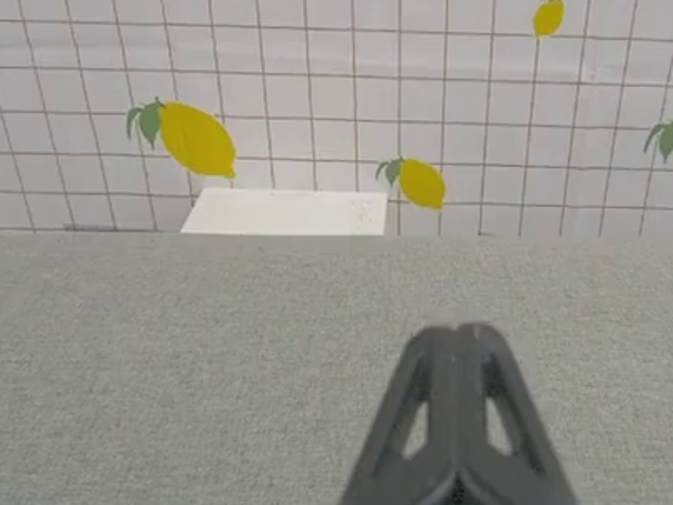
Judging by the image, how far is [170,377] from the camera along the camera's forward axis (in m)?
0.352

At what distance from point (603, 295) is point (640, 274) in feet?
0.119

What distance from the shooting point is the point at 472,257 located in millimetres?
432

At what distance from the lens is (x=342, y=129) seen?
941 millimetres

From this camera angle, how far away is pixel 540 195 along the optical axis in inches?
37.65

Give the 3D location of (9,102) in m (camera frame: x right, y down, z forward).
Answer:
(-0.364, -0.167, 0.966)

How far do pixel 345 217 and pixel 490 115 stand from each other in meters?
0.198

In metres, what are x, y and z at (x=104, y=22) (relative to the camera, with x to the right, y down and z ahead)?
(-0.243, -0.242, 0.905)

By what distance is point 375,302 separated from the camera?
1.293 ft

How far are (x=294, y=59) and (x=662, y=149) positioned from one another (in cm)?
42.5

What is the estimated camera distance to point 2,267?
1.487 ft

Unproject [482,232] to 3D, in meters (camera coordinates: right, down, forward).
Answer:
(0.176, -0.025, 0.986)

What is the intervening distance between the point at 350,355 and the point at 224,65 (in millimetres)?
627

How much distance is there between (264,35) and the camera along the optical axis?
2.934 feet

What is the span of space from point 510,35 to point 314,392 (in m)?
0.633

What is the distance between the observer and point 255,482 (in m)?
0.292

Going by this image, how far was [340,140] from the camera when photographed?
94.7cm
